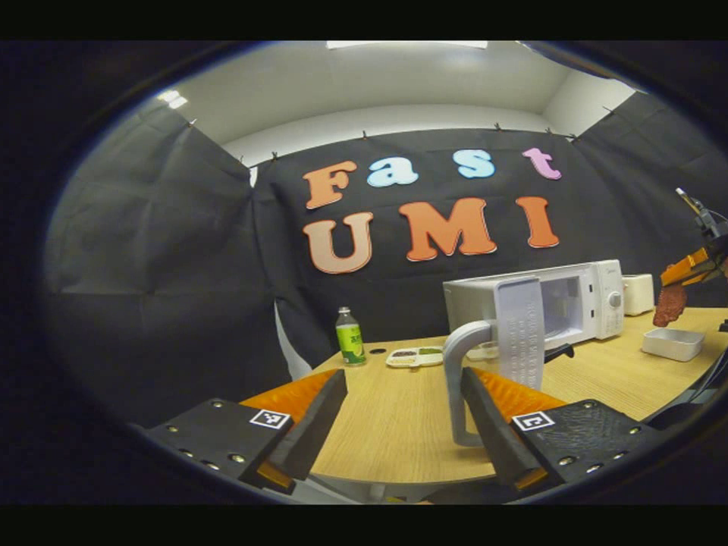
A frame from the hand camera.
[INFO] 3D dist the point at 302,192 to the point at 229,216: 15.5 inches
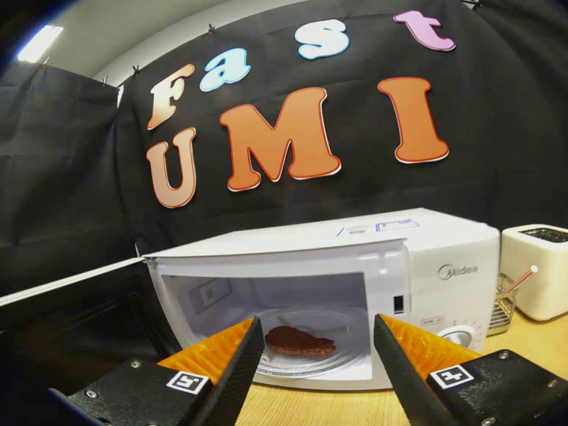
[INFO] 3D dist the point at 404,165 to the point at 205,45: 39.9 inches
